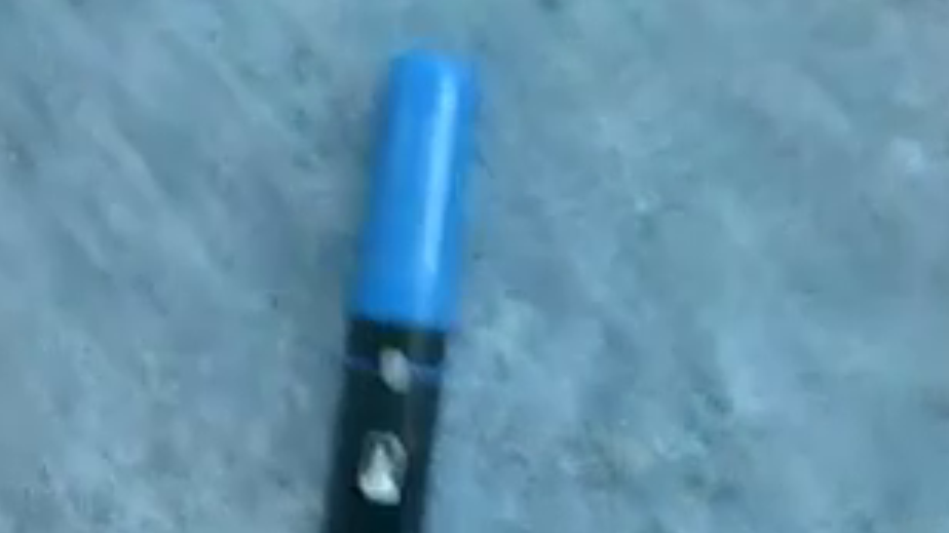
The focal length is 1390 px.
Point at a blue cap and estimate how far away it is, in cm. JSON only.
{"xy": [426, 124], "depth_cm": 13.6}
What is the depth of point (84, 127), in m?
0.148
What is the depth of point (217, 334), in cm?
14.8
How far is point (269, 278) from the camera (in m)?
0.147
